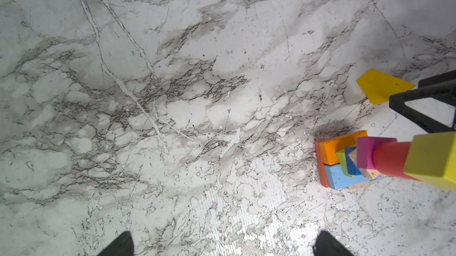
Under the rule 'ignore the green block at (341, 161) unless it is the farther of it and the yellow cube at (449, 162) from the lens', is the green block at (341, 161) ignored?
a) yes
b) no
b)
From the camera's view, does the yellow cube at (449, 162) add to the count of things on the gripper's left side?
a) yes
b) no
b)
In top-left-origin pixel coordinates, would checking whether the y of the yellow wedge at (382, 85) is below the y of the yellow cube at (449, 162) numerically return true?
a) yes
b) no
a)
With fake shallow focus locked on the nearest part of the scene, which of the yellow wedge at (382, 85) or the yellow cube at (449, 162) would look softer?
a) the yellow wedge
b) the yellow cube
a)
If the gripper's lateral error is its position minus the yellow cube at (449, 162)'s, with leftward positive in the camera view, is that error positive or negative?
a) positive
b) negative
a)
Looking from the bottom of the picture upward, is the yellow cube at (449, 162) seen later than the yellow wedge at (382, 85)?
a) yes
b) no
b)
